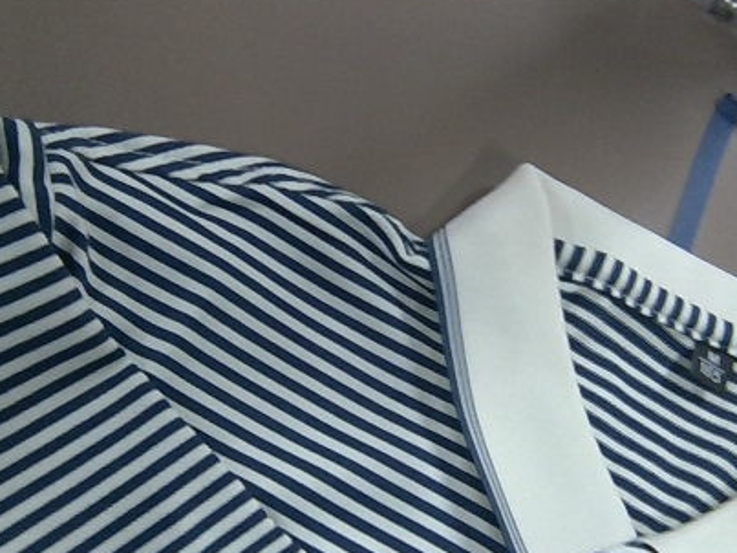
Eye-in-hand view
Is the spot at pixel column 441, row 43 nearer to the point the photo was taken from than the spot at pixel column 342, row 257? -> no
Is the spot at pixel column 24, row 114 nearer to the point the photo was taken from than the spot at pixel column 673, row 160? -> yes
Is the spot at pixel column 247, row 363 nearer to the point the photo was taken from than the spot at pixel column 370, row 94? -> yes
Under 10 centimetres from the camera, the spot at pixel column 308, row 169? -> no
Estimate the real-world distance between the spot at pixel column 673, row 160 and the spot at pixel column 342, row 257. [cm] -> 13.2 centimetres
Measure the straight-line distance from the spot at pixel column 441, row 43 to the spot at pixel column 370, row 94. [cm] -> 3.4 centimetres
